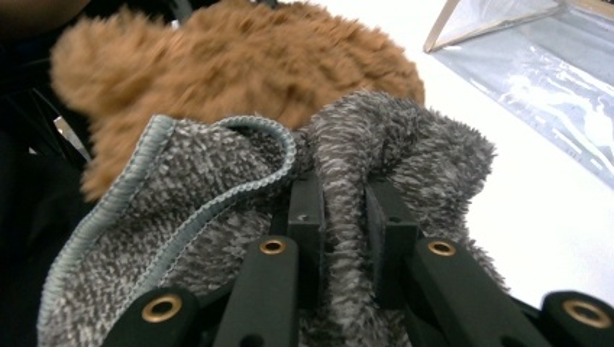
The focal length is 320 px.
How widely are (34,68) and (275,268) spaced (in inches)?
18.97

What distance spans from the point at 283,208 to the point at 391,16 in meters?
0.437

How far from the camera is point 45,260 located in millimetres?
259

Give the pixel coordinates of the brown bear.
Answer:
(239,65)

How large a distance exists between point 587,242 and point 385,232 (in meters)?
0.197

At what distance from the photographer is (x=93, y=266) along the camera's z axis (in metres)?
0.086

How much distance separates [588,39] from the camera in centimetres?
34.7

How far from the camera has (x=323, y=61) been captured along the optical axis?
0.572 feet

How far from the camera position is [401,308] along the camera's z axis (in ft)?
0.258

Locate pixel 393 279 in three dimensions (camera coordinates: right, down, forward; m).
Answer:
(0.021, 0.026, 0.077)

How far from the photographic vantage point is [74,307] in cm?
8.4

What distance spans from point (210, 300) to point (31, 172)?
0.361m

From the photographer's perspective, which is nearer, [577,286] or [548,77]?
[577,286]

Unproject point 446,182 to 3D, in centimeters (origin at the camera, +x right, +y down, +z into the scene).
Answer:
(5.1, 0.3, 11.4)

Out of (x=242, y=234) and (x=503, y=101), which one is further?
(x=503, y=101)

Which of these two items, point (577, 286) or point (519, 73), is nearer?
point (577, 286)

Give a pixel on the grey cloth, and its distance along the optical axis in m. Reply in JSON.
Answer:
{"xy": [348, 217], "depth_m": 0.090}

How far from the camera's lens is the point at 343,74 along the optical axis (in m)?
0.176

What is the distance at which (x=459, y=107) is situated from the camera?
296 mm
